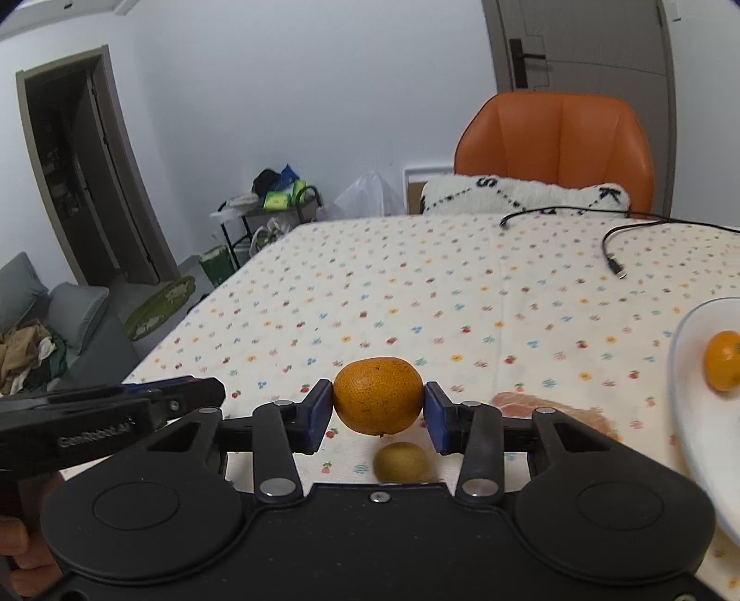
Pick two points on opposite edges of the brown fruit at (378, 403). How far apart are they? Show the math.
Actual size ≈ 3.0 cm
Edge pixels: (378, 357), (378, 435)
Size in the image = 435 - 357 = 78 px
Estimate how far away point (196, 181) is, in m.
2.080
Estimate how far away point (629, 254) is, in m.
0.295
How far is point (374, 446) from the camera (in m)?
0.187
